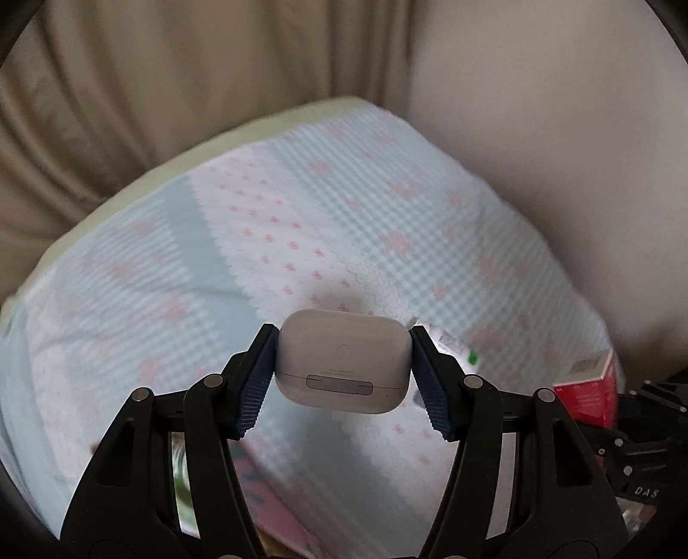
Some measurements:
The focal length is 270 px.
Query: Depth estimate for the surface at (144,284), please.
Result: The depth of the surface at (144,284) is 36.2 cm.
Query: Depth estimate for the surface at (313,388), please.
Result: The depth of the surface at (313,388) is 10.9 cm.
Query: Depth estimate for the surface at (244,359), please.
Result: The depth of the surface at (244,359) is 9.0 cm.
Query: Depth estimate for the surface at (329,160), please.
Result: The depth of the surface at (329,160) is 51.2 cm.
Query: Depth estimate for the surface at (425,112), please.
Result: The depth of the surface at (425,112) is 67.4 cm.
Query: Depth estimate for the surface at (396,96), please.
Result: The depth of the surface at (396,96) is 68.0 cm.
